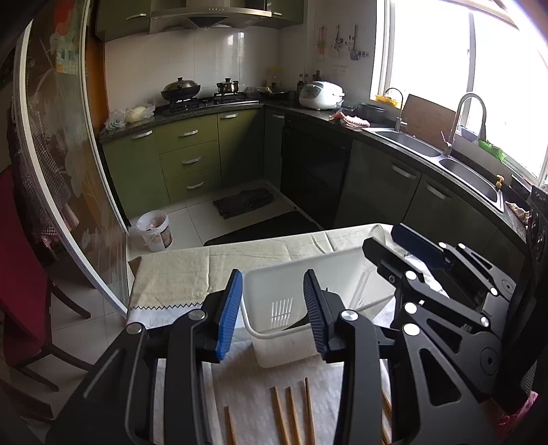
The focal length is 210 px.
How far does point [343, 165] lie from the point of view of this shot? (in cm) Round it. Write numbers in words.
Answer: one hundred six centimetres
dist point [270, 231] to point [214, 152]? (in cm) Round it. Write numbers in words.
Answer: seventy-five centimetres
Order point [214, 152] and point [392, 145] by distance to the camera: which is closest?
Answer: point [392, 145]
